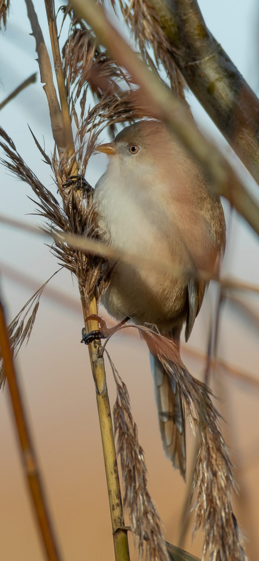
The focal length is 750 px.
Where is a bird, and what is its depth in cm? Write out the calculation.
Pixel: (165, 234)
Opposite edges: (151, 119), (182, 475)
Apparent size = √((182 - 151)² + (475 - 119)²) = 357 px
Real size ≈ 13.7 cm
Depth = focal length × real size / apparent size = 750 × 13.7 / 357 = 28.8 cm
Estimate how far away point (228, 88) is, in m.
0.206
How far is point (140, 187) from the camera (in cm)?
28.2
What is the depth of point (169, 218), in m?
0.272
